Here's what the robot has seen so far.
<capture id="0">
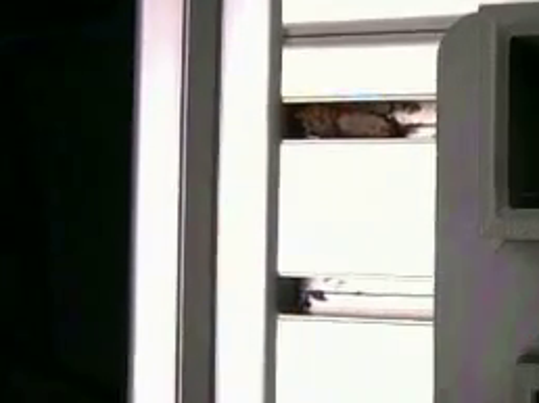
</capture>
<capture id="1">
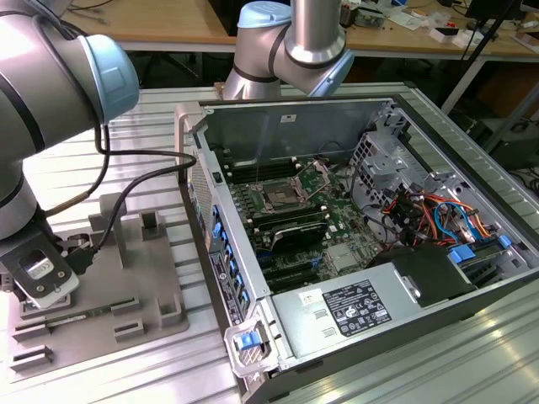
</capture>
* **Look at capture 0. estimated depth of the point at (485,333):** 0.166m
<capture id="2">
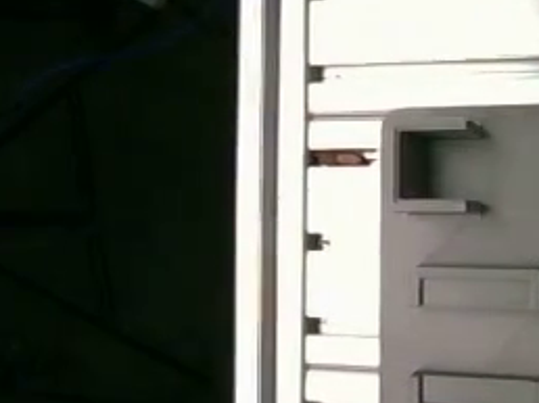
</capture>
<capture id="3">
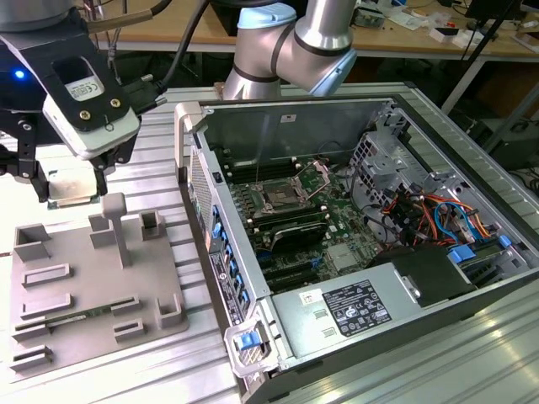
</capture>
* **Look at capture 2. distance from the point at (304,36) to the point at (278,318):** 0.135m
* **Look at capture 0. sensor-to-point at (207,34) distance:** 0.201m
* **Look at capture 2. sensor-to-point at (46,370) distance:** 1.429m
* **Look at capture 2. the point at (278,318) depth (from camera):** 0.401m
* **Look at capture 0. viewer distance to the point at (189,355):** 0.199m
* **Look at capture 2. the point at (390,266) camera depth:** 0.373m
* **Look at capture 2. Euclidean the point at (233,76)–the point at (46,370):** 0.574m
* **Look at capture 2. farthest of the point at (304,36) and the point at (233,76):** the point at (233,76)
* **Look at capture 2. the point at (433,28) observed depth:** 0.374m
